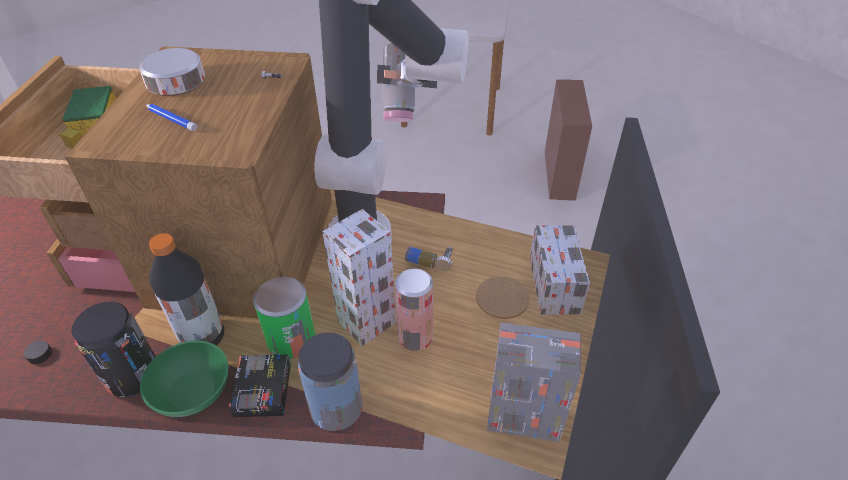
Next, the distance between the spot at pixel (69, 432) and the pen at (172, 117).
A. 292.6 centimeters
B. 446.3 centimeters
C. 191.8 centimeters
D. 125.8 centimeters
D.

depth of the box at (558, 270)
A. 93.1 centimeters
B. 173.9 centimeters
A.

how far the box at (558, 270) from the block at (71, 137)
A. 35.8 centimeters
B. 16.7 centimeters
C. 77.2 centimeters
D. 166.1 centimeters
C.

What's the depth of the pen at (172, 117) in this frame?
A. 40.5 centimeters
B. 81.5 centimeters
B.

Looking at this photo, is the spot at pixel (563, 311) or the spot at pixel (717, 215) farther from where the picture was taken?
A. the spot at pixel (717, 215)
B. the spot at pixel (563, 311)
A.

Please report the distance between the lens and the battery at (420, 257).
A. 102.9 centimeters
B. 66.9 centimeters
A.

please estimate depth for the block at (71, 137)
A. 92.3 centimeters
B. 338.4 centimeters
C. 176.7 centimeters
A.

